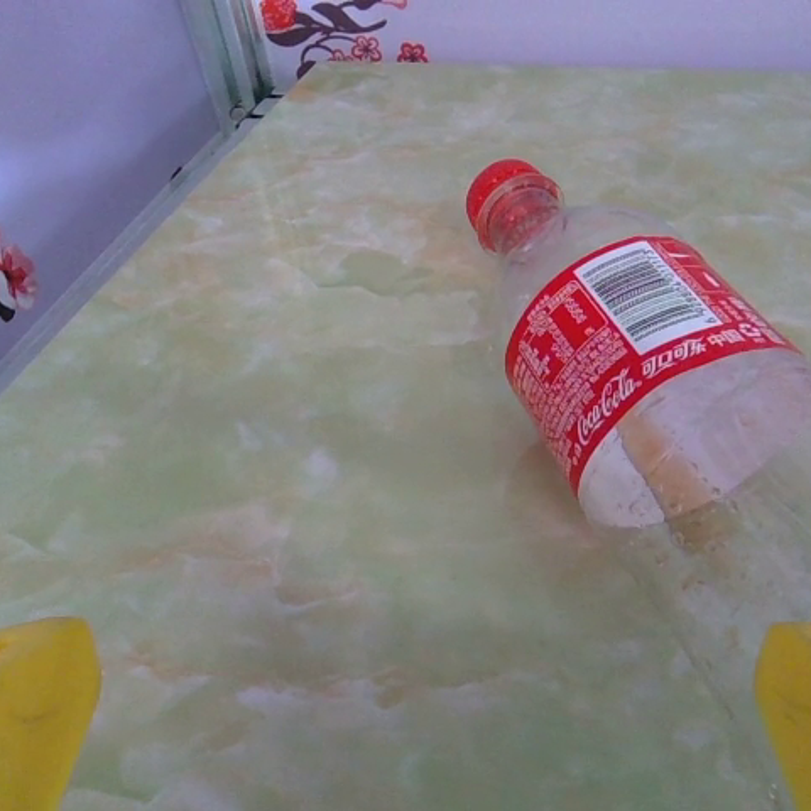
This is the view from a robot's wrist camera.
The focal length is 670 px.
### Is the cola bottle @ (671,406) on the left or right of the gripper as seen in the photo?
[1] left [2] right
2

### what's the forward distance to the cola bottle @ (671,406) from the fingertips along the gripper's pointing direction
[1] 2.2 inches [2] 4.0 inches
1

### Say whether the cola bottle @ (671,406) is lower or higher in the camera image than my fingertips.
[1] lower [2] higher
2

